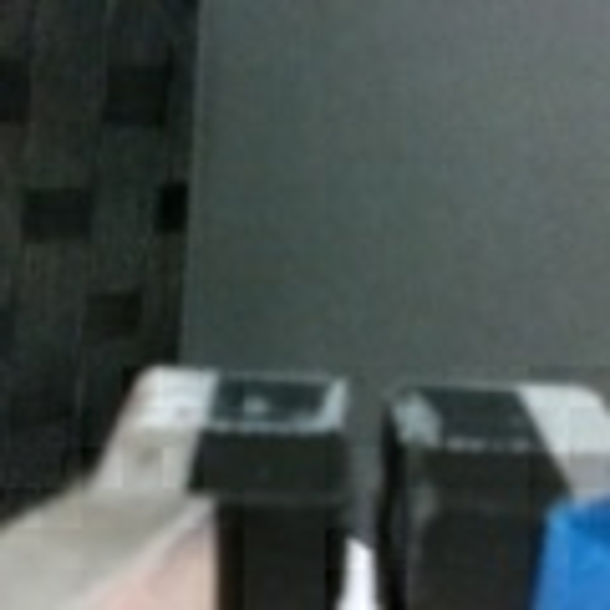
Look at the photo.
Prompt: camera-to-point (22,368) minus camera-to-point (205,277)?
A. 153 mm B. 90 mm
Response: A

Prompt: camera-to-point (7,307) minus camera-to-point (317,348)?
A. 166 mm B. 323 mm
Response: A

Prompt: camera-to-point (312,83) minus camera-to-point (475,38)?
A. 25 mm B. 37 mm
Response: B

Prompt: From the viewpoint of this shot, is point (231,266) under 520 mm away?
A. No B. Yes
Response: B

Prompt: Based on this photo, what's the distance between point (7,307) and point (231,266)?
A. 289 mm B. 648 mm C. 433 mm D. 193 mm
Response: D

